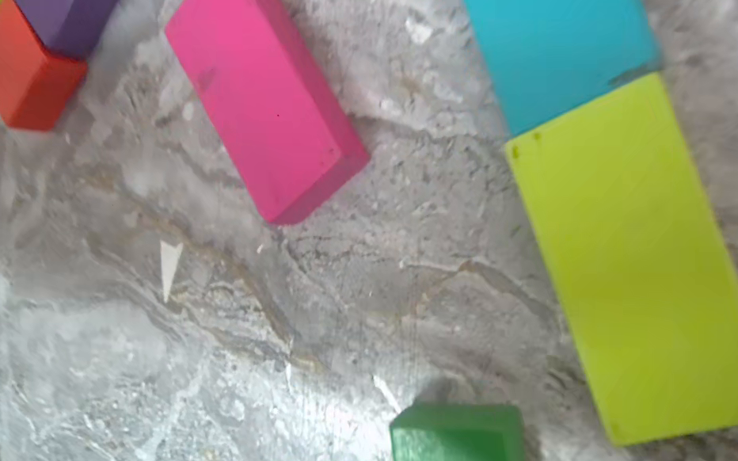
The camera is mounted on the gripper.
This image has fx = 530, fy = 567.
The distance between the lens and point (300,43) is 144 millimetres.
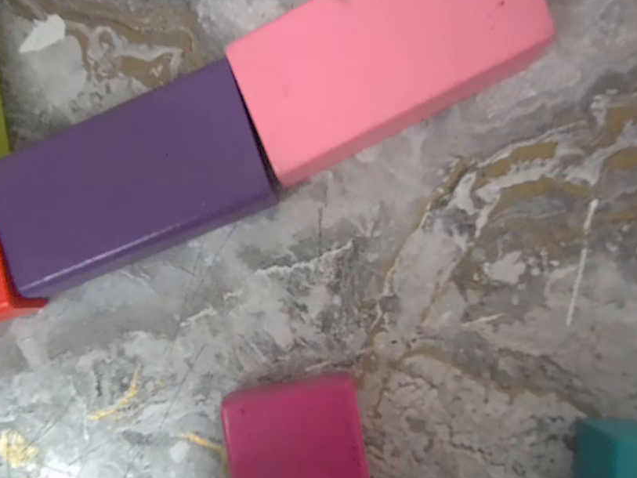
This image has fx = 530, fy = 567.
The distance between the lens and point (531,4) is 111 millimetres.
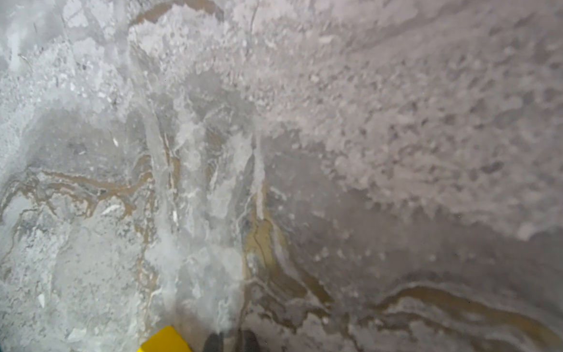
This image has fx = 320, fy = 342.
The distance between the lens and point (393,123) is 82 millimetres.
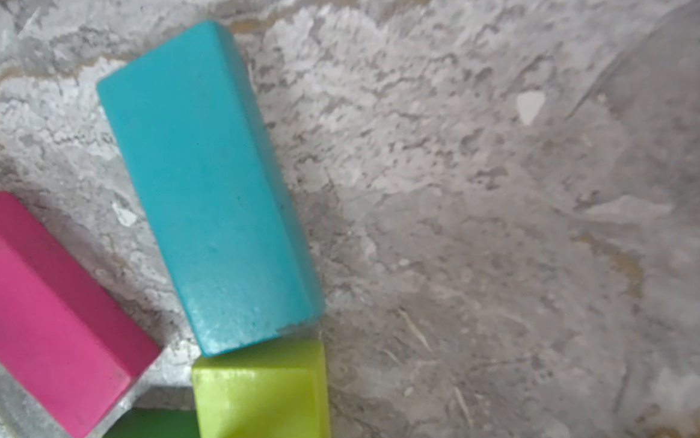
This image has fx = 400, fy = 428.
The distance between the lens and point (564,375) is 98 millimetres.
